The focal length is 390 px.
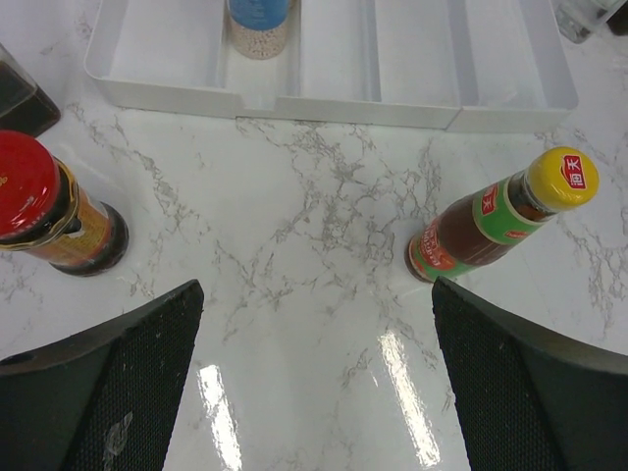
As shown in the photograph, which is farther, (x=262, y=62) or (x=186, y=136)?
(x=262, y=62)

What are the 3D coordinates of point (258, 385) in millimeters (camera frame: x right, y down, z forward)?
(-52, 126, 326)

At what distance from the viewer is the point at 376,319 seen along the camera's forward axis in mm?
353

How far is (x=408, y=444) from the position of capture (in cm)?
32.6

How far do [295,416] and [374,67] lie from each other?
1.189 feet

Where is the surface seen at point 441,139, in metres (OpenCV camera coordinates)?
(0.132, -0.105, 0.416)

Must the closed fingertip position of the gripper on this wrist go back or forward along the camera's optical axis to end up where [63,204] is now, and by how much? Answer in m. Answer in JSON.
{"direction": "forward", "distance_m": 0.085}

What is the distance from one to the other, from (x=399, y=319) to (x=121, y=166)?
0.301 m

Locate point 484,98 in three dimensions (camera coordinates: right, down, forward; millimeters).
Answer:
(187, -157, 434)

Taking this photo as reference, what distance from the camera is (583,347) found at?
0.256 feet

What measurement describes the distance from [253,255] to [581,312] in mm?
328

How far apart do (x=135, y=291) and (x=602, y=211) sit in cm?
48.3

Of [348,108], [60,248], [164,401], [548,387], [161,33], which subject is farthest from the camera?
[161,33]

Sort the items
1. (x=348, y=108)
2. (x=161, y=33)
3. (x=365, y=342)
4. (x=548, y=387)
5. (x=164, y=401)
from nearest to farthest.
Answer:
(x=548, y=387) < (x=164, y=401) < (x=365, y=342) < (x=348, y=108) < (x=161, y=33)

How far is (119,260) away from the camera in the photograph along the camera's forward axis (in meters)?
0.337

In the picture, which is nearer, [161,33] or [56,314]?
[56,314]

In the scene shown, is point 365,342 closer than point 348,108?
Yes

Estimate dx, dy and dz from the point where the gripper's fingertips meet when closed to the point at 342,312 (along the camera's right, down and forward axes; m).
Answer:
(0.023, 0.050, 0.202)

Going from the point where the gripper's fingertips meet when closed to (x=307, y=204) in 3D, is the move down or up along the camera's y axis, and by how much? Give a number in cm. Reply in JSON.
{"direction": "up", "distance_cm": 5.0}

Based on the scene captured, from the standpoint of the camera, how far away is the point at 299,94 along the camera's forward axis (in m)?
0.404

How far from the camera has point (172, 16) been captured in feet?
1.366

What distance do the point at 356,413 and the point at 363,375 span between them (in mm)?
32

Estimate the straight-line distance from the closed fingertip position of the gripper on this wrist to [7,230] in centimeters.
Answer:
18.3

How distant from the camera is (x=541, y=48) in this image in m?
0.450

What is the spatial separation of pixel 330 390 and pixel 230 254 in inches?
5.89

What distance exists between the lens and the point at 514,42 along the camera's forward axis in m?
0.464

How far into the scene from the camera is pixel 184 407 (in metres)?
0.314
